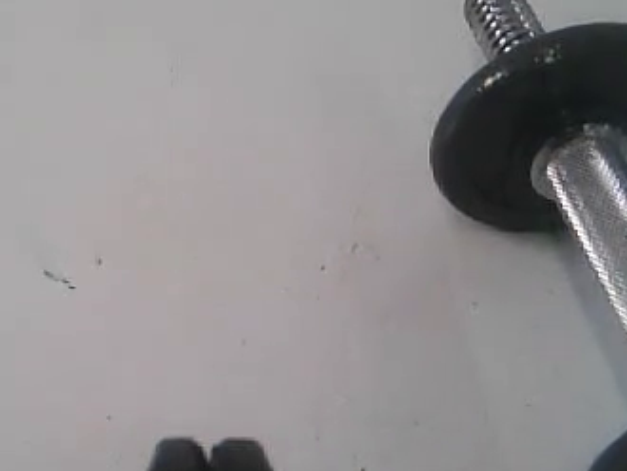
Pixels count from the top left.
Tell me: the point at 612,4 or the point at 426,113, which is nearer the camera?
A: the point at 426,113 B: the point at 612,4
A

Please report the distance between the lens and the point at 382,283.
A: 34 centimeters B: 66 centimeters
A

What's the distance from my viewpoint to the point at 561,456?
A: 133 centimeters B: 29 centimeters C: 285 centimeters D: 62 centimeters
B

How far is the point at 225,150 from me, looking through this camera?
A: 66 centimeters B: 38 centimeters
B

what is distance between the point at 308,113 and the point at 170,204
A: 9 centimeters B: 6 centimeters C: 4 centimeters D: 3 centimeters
A

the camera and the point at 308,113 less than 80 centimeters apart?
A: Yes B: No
A

